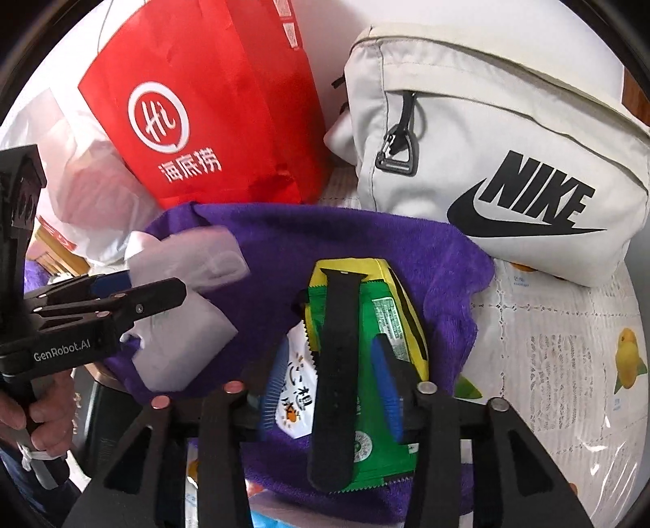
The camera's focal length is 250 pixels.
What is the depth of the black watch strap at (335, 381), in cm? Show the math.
True size ≈ 2.0 cm
Opposite edges: (317, 380), (358, 383)
Size in pixels = sqrt((358 - 317)^2 + (383 - 380)^2) = 41 px
Distance from the camera = focal length * true size / size in pixels = 250 * 2.0 / 41 = 12.2 cm
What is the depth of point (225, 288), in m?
0.23
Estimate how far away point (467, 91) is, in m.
0.11
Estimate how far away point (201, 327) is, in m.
0.16
